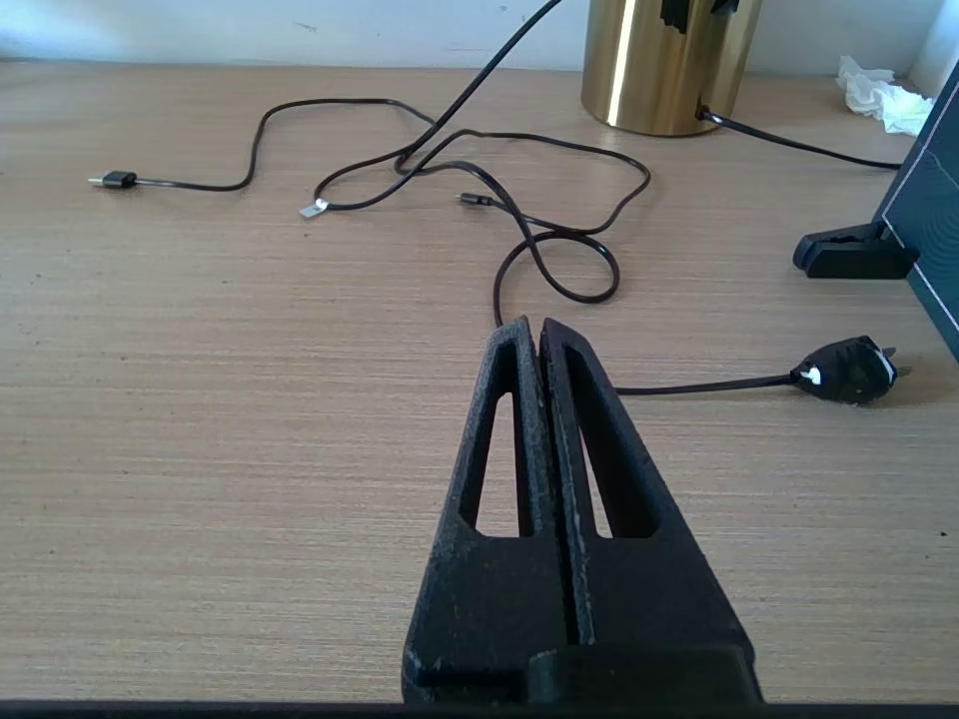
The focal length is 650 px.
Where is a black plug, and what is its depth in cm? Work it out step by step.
Position in the image: (845, 372)
Edge pixels: (806, 391), (892, 354)
Apparent span = √((892 - 806)² + (391 - 354)²) = 94 px
True span ≈ 4.7 cm
Distance from the camera = focal length · true span / apparent span = 650 · 4.7 / 94 = 32.5 cm
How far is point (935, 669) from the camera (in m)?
0.234
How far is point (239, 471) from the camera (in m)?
0.287
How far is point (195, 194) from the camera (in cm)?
43.7
